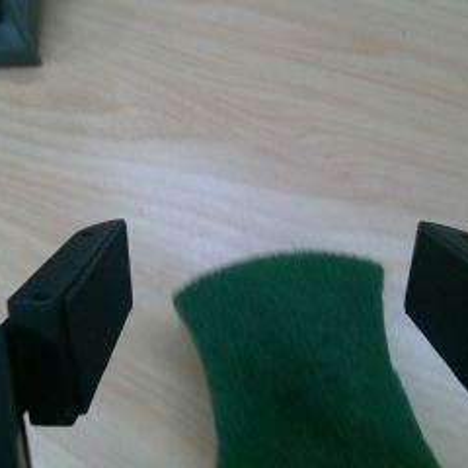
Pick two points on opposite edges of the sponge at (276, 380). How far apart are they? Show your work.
Physical span ≈ 6.0 cm
Endpoints: (210, 398), (387, 350)
Apparent span = √((387 - 210)² + (398 - 350)²) = 183 px
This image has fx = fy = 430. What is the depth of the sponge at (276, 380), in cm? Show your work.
Distance = focal length · physical span / apparent span = 430 · 6.0 / 183 = 14.1 cm
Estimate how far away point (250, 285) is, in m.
0.15
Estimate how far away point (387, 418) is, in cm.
12.9
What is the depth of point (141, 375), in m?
0.16
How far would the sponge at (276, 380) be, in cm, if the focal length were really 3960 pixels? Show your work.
Distance = focal length · physical span / apparent span = 3960 · 6.0 / 183 = 129.8 cm
